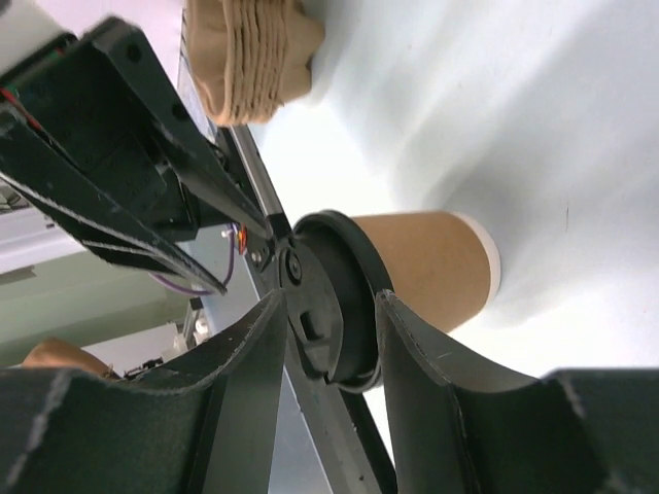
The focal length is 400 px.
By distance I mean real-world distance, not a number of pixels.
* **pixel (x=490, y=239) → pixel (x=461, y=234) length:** 2.2 cm
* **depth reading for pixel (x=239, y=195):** 22.6 cm
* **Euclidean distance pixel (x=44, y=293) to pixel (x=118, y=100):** 174.7 cm
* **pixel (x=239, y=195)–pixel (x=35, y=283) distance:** 169.1 cm
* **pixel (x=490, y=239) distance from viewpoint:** 21.7 cm
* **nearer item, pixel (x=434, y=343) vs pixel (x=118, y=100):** pixel (x=434, y=343)
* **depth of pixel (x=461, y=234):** 20.7 cm
